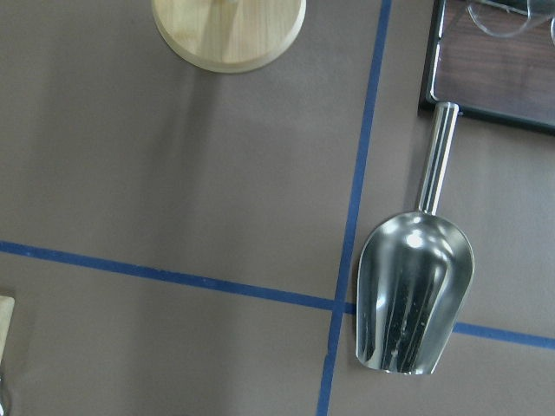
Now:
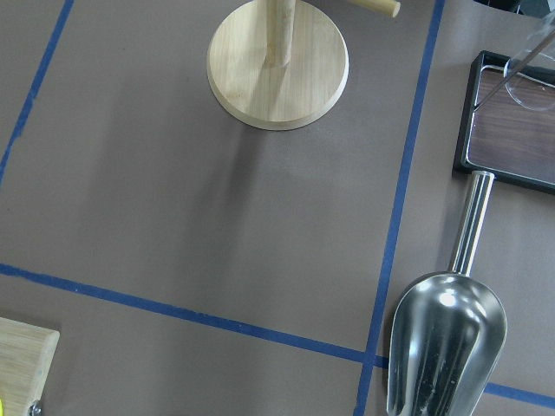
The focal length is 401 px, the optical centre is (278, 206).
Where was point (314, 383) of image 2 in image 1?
[283, 332]
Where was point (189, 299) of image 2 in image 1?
[149, 256]
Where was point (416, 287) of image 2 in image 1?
[382, 228]
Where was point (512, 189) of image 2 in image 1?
[479, 124]
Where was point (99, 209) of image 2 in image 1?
[45, 167]
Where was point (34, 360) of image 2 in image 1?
out of view
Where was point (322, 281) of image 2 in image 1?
[287, 230]
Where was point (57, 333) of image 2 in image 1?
[11, 299]
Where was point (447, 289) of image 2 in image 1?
[414, 230]
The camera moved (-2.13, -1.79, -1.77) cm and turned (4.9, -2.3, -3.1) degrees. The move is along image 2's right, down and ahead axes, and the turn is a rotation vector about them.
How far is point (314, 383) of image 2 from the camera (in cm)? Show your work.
Match in image 1: (283, 332)
Lens distortion: small
Corrected for the turn = (283, 332) rotated by (-4.9, 2.3, 3.1) degrees = (292, 371)
Shift in x = 292 - 314 = -22 px
Pixels from centre = 292 - 278 = 14 px
Depth = (focal length * move right - pixels from centre * move ahead) / shift = (401 * (-2.13) - 14 * (-1.77)) / (-22) = (-854.13 - (-24.78)) / (-22) = -829.35 / (-22) = 37.7 cm
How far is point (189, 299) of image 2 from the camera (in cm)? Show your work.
Match in image 1: (149, 256)
Lens distortion: small
Corrected for the turn = (149, 256) rotated by (-4.9, 2.3, 3.1) degrees = (161, 284)
Shift in x = 161 - 189 = -28 px
Pixels from centre = 161 - 278 = -117 px
Depth = (focal length * move right - pixels from centre * move ahead) / shift = (401 * (-2.13) - (-117) * (-1.77)) / (-28) = (-854.13 - 207.09) / (-28) = -1061.22 / (-28) = 37.9 cm
